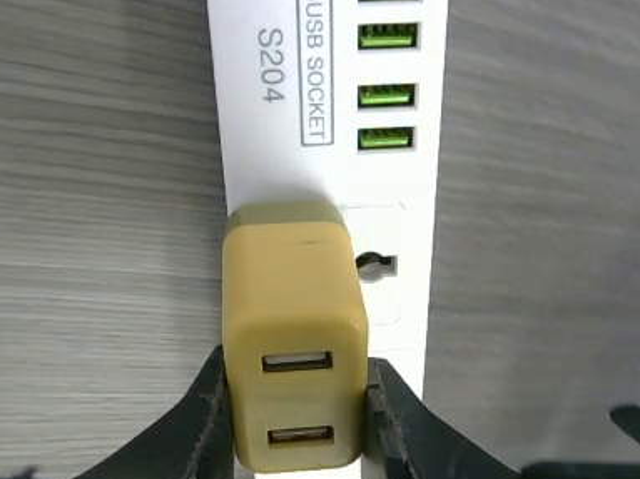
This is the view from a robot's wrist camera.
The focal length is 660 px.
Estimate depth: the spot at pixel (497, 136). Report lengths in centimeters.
About 21.1 centimeters.
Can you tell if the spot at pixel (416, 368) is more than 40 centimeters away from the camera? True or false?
False.
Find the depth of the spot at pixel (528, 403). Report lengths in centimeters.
About 27.5 centimeters.
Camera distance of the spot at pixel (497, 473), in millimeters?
About 78 millimeters.
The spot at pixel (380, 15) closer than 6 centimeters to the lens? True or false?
False.
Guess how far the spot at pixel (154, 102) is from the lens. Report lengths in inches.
About 6.6 inches.
